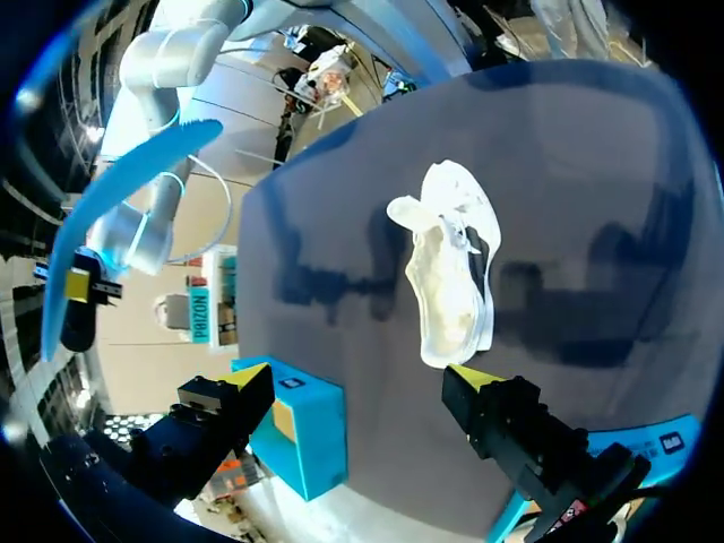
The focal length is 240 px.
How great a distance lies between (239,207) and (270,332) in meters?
1.74

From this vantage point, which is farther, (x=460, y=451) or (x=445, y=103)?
(x=445, y=103)

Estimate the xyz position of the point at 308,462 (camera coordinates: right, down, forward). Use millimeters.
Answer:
(-111, 396, 392)

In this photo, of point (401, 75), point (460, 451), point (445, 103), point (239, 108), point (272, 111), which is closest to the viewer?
point (460, 451)

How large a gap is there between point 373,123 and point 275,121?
2.35 m

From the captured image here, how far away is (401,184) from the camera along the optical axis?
416 mm

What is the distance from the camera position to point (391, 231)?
1.404ft

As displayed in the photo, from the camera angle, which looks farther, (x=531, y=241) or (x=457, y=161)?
(x=457, y=161)

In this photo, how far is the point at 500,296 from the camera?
299mm

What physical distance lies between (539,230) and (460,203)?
0.13m

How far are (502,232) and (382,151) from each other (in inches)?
11.46

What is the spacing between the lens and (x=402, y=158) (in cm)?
41.4

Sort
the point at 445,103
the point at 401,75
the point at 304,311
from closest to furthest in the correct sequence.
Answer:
1. the point at 445,103
2. the point at 304,311
3. the point at 401,75

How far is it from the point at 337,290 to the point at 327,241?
0.12 meters

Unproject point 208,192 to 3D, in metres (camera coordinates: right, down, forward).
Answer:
(-1.332, -0.744, 1.708)

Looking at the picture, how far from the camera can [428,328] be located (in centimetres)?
28.4

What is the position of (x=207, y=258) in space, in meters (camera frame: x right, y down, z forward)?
(-1.169, -0.144, 1.567)

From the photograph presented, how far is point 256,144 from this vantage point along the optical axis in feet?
6.57

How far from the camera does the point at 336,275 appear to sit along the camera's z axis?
1.704ft

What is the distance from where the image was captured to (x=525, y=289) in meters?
0.27

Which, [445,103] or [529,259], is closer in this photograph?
[529,259]

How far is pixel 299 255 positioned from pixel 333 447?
1.615 ft

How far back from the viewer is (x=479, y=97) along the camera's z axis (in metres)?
0.30
